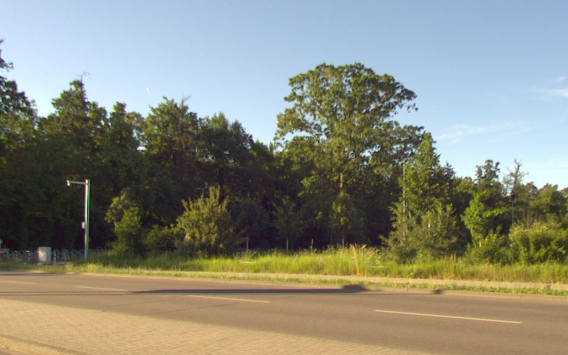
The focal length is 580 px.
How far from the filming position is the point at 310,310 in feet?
41.8

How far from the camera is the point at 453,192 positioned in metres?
25.0

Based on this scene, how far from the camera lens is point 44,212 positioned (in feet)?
215

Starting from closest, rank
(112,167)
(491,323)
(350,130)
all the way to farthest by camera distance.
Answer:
(491,323), (350,130), (112,167)

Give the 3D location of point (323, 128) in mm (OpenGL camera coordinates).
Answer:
(5119, 6013, -74311)

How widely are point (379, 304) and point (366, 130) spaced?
62.5 m

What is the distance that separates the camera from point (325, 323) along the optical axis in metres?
10.4

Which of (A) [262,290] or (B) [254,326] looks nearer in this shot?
(B) [254,326]

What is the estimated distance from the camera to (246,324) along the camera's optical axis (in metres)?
10.5

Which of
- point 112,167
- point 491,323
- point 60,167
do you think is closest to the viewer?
point 491,323

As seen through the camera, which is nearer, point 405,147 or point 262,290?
point 262,290

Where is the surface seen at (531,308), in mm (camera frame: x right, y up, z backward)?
(5332, -2739, -12165)

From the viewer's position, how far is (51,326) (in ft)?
32.4

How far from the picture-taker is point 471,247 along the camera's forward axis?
26098 millimetres

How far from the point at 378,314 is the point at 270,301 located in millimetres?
4196

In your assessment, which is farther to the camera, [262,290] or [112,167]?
[112,167]

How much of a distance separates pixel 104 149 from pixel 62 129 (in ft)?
19.2

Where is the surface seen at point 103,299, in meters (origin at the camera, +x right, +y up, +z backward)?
(-5.27, -3.48, -16.80)

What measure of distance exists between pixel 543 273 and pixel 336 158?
5291 centimetres

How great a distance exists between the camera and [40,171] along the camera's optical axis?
209 feet

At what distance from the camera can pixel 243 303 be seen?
47.9 ft

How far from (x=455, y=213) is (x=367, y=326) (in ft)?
48.2

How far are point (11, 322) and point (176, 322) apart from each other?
2.98 m
